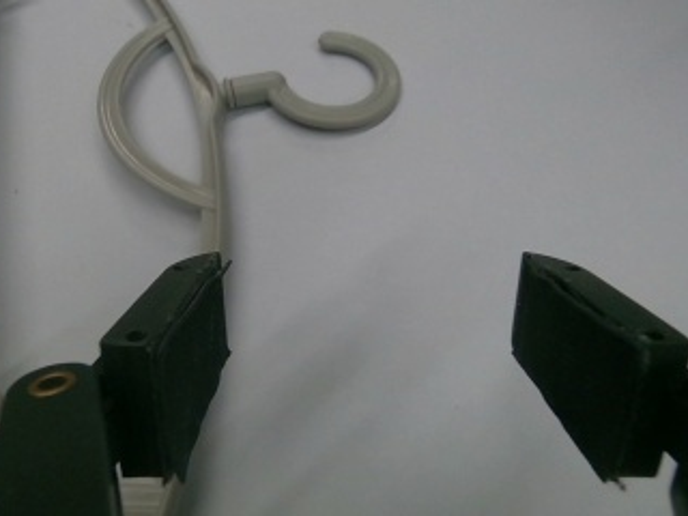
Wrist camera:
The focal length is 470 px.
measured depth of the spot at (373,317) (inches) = 6.4
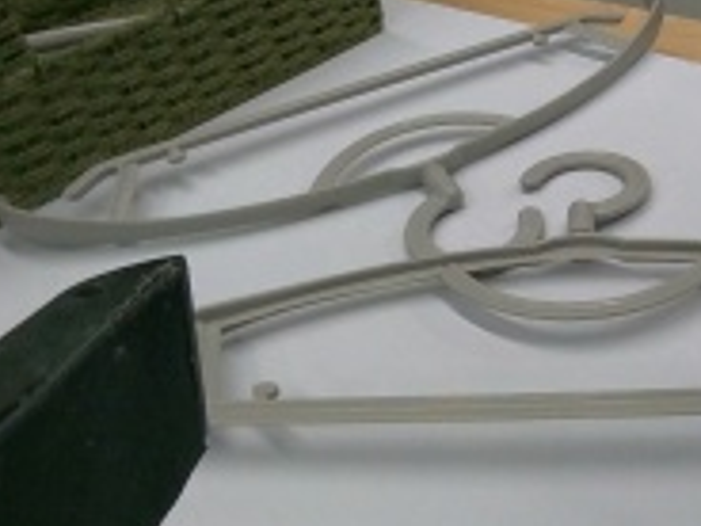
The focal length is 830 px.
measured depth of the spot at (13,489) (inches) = 2.8
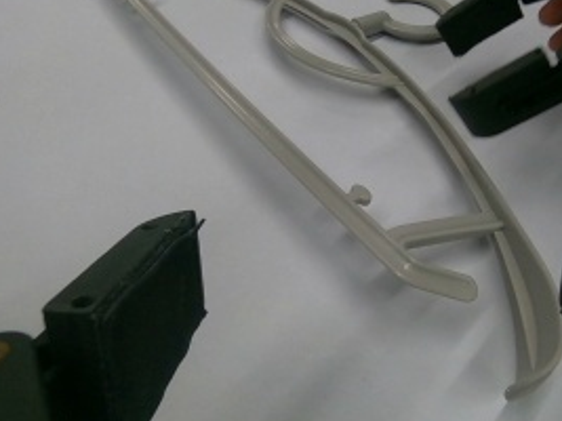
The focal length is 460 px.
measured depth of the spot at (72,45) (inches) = 11.6
